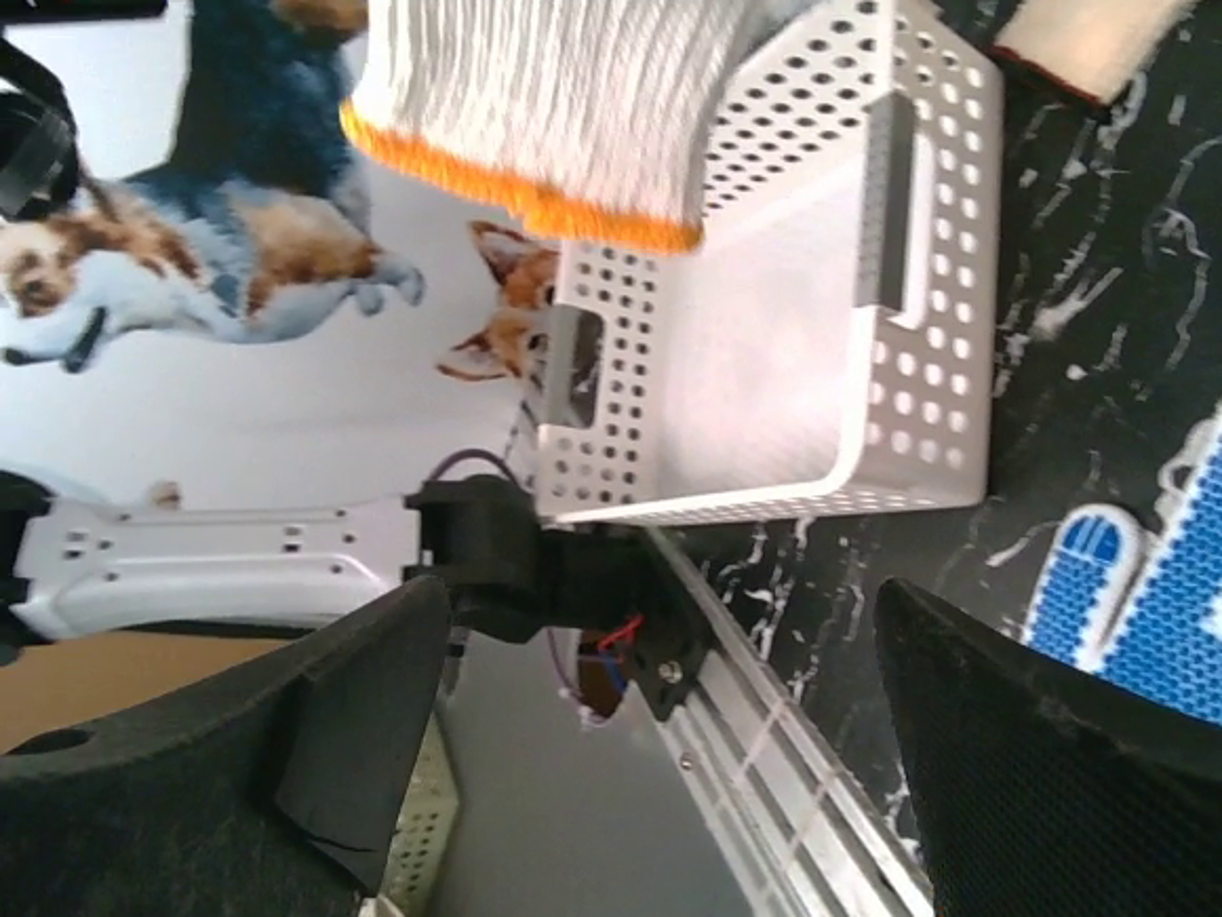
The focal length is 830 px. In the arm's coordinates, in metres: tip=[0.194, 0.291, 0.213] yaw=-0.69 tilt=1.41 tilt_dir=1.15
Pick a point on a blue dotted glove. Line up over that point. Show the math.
Blue dotted glove: at (1218, 622)
Going straight down, the gripper lands at: (1219, 685)
Gap right in the image ≈ 0.005 m
Gap up in the image ≈ 0.018 m
Image right, in the arm's axes = (cos(yaw), sin(yaw)) = (cos(-0.69), sin(-0.69)) = (0.771, -0.637)
Image up, in the arm's axes = (-sin(yaw), cos(yaw)) = (0.637, 0.771)
Move = gap right × image right + gap up × image up = 0.005 × (0.771, -0.637) + 0.018 × (0.637, 0.771) = (0.015, 0.011) m
New position = tip + move = (0.194, 0.291) + (0.015, 0.011) = (0.209, 0.302) m
Length of the move = √(0.015² + 0.011²) = 0.019 m
Lined up before moving (within 0.02 m)? 0.019 < 0.02, so yes
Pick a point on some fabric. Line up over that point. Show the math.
Fabric: at (1088, 24)
Going straight down, the gripper lands at: (1219, 685)
Gap right in the image ≈ 0.020 m (measured parallel to the ground, though from here the point appears left of the landing spot)
Gap up in the image ≈ 0.243 m
Image right, in the arm's axes = (cos(yaw), sin(yaw)) = (cos(-0.69), sin(-0.69)) = (0.771, -0.637)
Image up, in the arm's axes = (-sin(yaw), cos(yaw)) = (0.637, 0.771)
Move = gap right × image right + gap up × image up = 0.020 × (0.771, -0.637) + 0.243 × (0.637, 0.771) = (0.170, 0.175) m
New position = tip + move = (0.194, 0.291) + (0.170, 0.175) = (0.364, 0.466) m
Length of the move = √(0.170² + 0.175²) = 0.244 m
Lined up before moving (within 0.02 m)? 0.244 ≥ 0.02, so no
